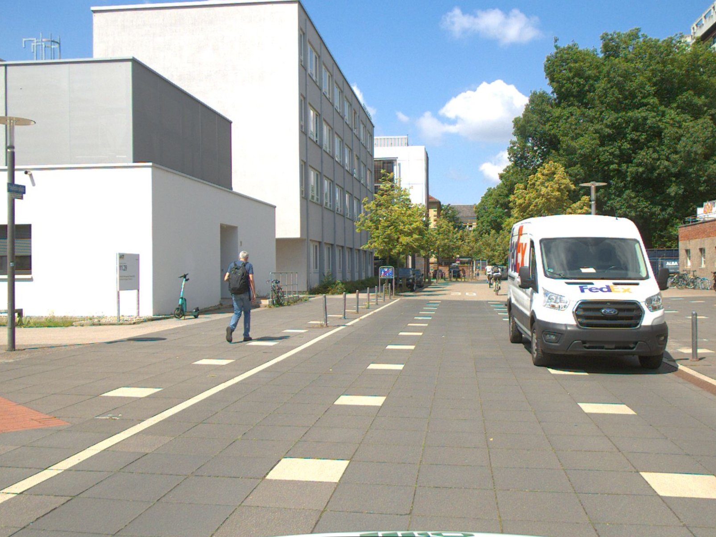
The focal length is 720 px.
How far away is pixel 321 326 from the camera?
742 inches

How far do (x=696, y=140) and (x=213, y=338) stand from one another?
4774cm

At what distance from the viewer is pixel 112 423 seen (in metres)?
7.00

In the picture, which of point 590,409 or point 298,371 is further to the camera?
point 298,371

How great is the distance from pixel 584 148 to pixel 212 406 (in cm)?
5138

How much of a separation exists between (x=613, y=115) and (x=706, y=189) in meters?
8.94

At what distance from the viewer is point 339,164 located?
178 feet

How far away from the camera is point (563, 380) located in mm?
10021

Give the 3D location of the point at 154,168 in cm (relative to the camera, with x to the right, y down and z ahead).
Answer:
(-615, -287, 2197)

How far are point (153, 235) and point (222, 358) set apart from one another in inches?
428

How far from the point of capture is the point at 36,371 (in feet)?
34.3

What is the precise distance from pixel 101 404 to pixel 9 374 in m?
2.92

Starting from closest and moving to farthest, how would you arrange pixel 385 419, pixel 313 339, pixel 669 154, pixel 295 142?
pixel 385 419 < pixel 313 339 < pixel 295 142 < pixel 669 154

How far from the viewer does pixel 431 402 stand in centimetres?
826

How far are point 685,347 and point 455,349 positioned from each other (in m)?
4.43

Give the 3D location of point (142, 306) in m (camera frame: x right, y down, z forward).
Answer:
(-6.46, 1.09, 21.86)

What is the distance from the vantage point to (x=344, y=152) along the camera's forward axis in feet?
185

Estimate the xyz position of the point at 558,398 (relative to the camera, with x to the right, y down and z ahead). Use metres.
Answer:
(2.35, 1.45, 8.42)

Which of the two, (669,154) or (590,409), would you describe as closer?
(590,409)

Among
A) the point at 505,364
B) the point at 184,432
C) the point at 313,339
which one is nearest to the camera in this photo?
the point at 184,432

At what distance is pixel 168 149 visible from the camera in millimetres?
26994

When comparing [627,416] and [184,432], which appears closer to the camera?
[184,432]

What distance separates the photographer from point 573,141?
57.0m
